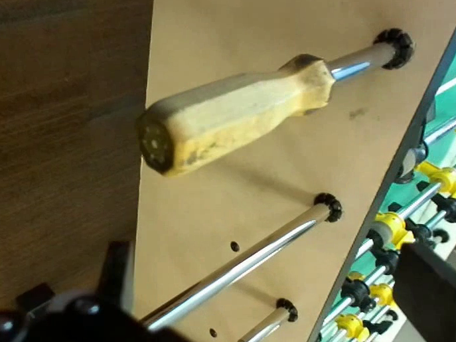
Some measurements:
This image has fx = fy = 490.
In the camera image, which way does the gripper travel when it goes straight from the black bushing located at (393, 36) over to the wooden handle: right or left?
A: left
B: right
A
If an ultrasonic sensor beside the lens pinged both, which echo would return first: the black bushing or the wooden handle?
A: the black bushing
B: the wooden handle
B
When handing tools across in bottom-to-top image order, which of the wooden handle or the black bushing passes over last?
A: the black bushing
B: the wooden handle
A
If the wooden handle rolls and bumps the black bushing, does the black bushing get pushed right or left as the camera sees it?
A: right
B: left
A
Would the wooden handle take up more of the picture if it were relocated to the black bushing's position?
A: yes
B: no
B
